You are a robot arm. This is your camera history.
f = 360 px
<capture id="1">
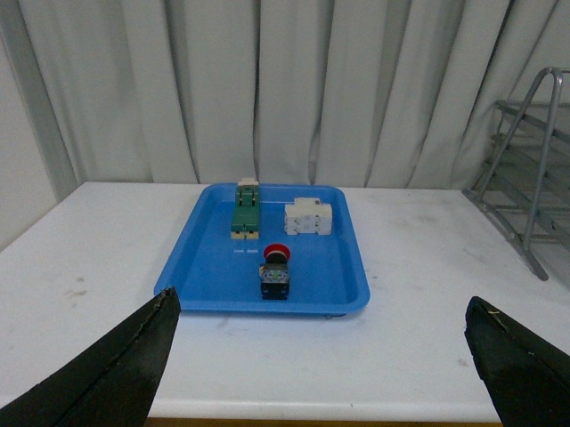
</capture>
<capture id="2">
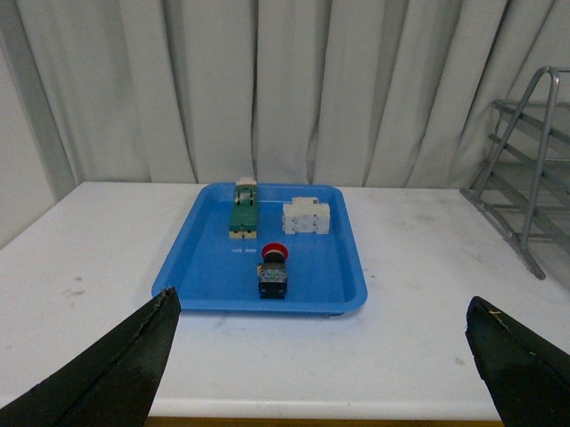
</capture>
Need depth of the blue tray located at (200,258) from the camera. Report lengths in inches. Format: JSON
{"estimate_in": 21.1}
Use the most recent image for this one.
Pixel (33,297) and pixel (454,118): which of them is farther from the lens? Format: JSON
{"estimate": "pixel (454,118)"}
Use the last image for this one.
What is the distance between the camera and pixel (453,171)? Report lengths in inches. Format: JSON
{"estimate_in": 28.4}
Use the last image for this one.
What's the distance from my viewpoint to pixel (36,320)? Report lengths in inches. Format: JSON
{"estimate_in": 16.9}
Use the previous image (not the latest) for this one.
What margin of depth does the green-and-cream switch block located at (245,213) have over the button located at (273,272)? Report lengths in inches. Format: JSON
{"estimate_in": 5.4}
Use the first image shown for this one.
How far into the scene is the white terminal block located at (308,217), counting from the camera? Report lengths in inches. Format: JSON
{"estimate_in": 22.9}
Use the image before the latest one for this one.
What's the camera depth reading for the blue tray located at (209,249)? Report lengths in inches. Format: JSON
{"estimate_in": 21.8}
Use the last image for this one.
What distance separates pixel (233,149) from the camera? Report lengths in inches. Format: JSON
{"estimate_in": 27.9}
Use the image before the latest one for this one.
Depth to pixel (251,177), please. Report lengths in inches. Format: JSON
{"estimate_in": 29.2}
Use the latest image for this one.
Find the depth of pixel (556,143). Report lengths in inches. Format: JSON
{"estimate_in": 19.9}
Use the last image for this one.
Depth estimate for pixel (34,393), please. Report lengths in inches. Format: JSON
{"estimate_in": 2.5}
